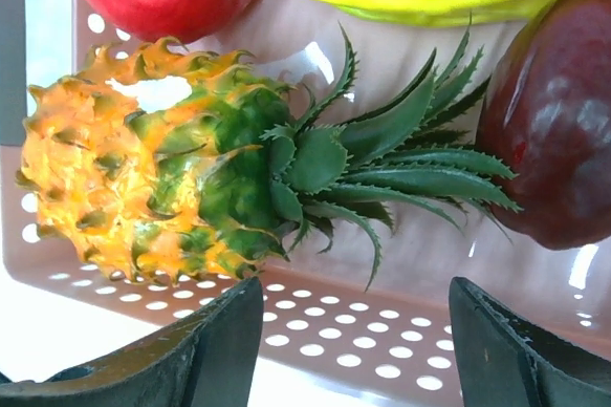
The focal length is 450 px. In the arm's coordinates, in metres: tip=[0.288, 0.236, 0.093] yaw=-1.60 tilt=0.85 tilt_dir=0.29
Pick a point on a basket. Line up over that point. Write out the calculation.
Basket: at (359, 337)
Where the gripper would land: (412, 255)
Offset right in the image ≈ -0.013 m
Offset up in the image ≈ -0.029 m
Image right, in the arm's axes = (cos(yaw), sin(yaw)) = (cos(-1.60), sin(-1.60)) = (-0.029, -1.000)
Image up, in the arm's axes = (-sin(yaw), cos(yaw)) = (1.000, -0.029)
Move = offset right × image right + offset up × image up = -0.013 × (-0.029, -1.000) + (-0.029) × (1.000, -0.029) = (-0.029, 0.014) m
New position = tip + move = (0.288, 0.236) + (-0.029, 0.014) = (0.259, 0.250) m
Length of the move = √((-0.029)² + 0.014²) = 0.032 m
Already lined up (within 0.02 m)? 0.032 ≥ 0.02, so no
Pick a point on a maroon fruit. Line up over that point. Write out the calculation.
Maroon fruit: at (607, 106)
Where the gripper would land: (412, 255)
Offset right in the image ≈ 0.072 m
Offset up in the image ≈ 0.055 m
Image right, in the arm's axes = (cos(yaw), sin(yaw)) = (cos(-1.60), sin(-1.60)) = (-0.029, -1.000)
Image up, in the arm's axes = (-sin(yaw), cos(yaw)) = (1.000, -0.029)
Move = offset right × image right + offset up × image up = 0.072 × (-0.029, -1.000) + 0.055 × (1.000, -0.029) = (0.053, -0.074) m
New position = tip + move = (0.288, 0.236) + (0.053, -0.074) = (0.341, 0.162) m
Length of the move = √(0.053² + (-0.074)²) = 0.091 m
Already lined up (within 0.02 m)? 0.091 ≥ 0.02, so no
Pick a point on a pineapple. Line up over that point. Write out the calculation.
Pineapple: at (177, 189)
Where the gripper would land: (412, 255)
Offset right in the image ≈ -0.059 m
Offset up in the image ≈ 0.031 m
Image right, in the arm's axes = (cos(yaw), sin(yaw)) = (cos(-1.60), sin(-1.60)) = (-0.029, -1.000)
Image up, in the arm's axes = (-sin(yaw), cos(yaw)) = (1.000, -0.029)
Move = offset right × image right + offset up × image up = -0.059 × (-0.029, -1.000) + 0.031 × (1.000, -0.029) = (0.033, 0.058) m
New position = tip + move = (0.288, 0.236) + (0.033, 0.058) = (0.321, 0.294) m
Length of the move = √(0.033² + 0.058²) = 0.067 m
Already lined up (within 0.02 m)? 0.067 ≥ 0.02, so no
